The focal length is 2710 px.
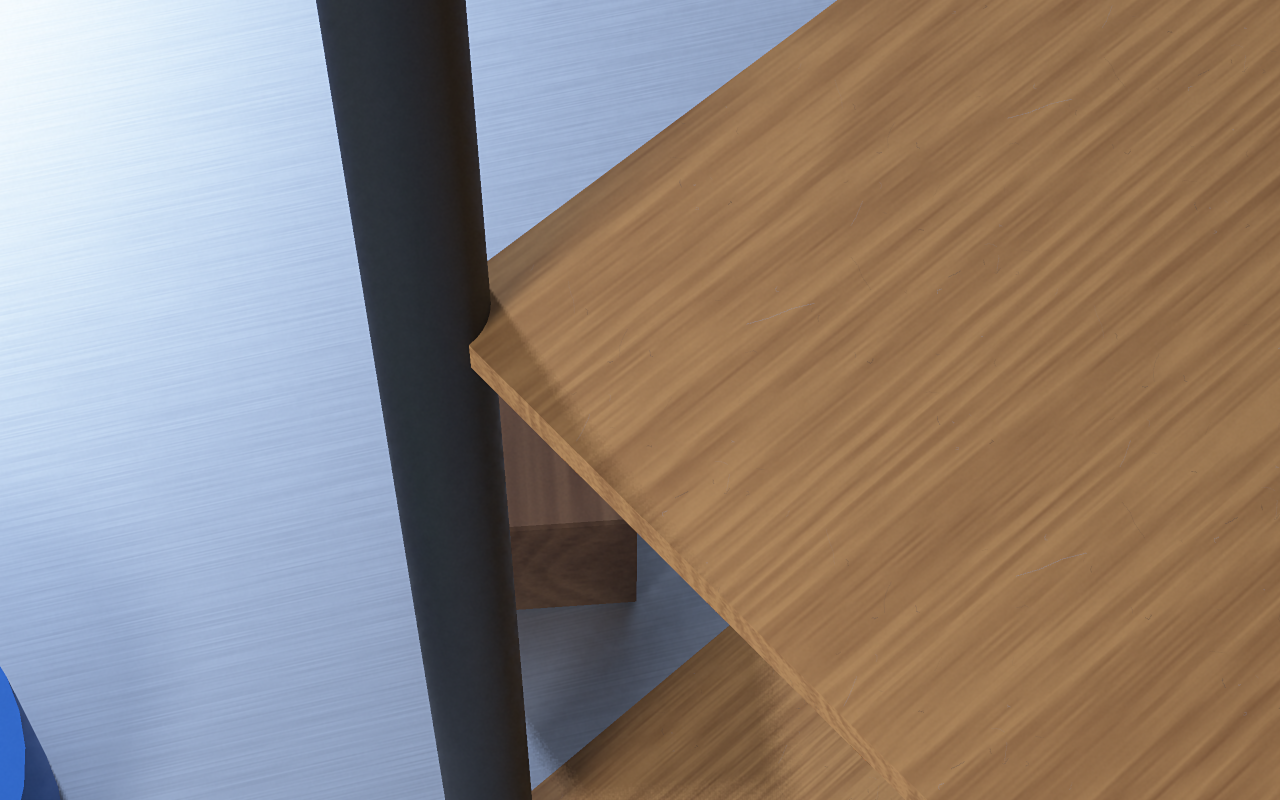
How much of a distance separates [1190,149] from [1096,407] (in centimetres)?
5.2

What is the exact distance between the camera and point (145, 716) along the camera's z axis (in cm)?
66.0

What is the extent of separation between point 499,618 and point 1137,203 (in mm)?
153

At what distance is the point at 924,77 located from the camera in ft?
1.49

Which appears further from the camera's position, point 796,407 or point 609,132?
point 609,132

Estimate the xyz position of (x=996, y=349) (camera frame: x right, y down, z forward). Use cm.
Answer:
(5.6, -0.8, 42.9)

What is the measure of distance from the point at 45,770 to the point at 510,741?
0.13 meters

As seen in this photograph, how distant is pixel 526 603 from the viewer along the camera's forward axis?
671mm

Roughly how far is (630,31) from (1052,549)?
37.7 centimetres

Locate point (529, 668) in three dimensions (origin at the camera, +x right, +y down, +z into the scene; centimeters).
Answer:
(-2.7, 6.6, 66.7)

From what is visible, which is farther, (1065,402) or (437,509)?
(437,509)

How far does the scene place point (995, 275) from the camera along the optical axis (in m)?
0.44

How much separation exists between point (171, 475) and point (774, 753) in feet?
0.56

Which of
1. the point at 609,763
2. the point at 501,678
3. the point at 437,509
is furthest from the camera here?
the point at 609,763

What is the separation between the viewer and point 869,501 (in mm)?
416

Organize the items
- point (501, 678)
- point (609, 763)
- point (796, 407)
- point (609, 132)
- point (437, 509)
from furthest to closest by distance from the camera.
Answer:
1. point (609, 132)
2. point (609, 763)
3. point (501, 678)
4. point (437, 509)
5. point (796, 407)

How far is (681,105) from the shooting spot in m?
0.75

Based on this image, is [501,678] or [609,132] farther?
[609,132]

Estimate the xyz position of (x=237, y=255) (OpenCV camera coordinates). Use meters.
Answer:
(-0.108, -0.039, 0.724)

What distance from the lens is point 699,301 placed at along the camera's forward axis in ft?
1.42

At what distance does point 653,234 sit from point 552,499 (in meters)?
0.21

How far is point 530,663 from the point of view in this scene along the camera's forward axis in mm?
667

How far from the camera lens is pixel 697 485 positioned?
417mm
